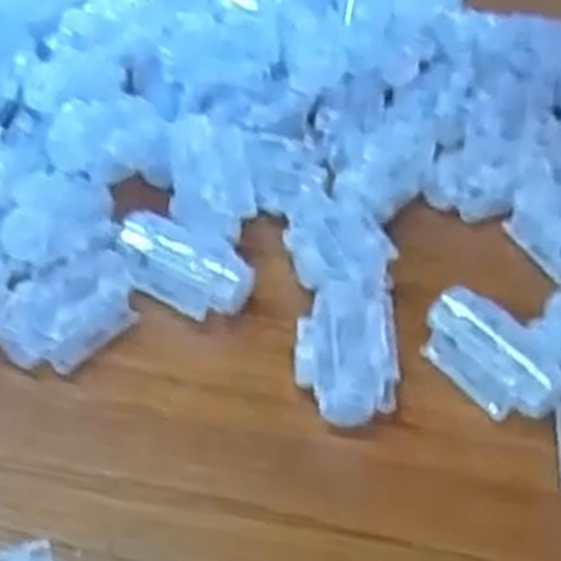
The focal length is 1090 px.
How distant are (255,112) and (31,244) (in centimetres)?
17.5

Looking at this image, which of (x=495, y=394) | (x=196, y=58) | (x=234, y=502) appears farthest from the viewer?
(x=196, y=58)

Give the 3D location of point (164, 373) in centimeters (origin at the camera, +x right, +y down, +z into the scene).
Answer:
(-5.4, 4.4, 50.5)

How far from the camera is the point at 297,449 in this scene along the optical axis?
19.08 inches

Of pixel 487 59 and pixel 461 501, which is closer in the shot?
pixel 461 501

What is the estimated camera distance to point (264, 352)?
20.38 inches

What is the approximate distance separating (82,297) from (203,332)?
6.3 centimetres

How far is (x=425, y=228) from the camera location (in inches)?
23.86

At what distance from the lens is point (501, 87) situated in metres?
0.661

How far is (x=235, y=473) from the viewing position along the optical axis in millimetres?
474

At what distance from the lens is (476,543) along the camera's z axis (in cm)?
46.2

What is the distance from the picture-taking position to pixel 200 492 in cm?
46.5

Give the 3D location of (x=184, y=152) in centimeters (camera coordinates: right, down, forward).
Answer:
(-5.0, -6.7, 56.3)

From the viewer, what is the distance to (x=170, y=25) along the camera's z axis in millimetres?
619

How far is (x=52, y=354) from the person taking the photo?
49.5cm

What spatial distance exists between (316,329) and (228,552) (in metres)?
0.115

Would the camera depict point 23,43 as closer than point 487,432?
No

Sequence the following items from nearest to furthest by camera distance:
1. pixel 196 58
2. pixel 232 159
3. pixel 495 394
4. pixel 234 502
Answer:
1. pixel 234 502
2. pixel 495 394
3. pixel 232 159
4. pixel 196 58

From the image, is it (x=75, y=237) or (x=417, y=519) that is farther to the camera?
(x=75, y=237)

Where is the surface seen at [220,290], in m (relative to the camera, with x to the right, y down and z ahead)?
(-0.029, 0.005, 0.523)

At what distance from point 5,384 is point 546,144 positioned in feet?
1.102

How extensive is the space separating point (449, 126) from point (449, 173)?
52mm

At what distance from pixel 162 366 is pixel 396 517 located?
0.418 feet
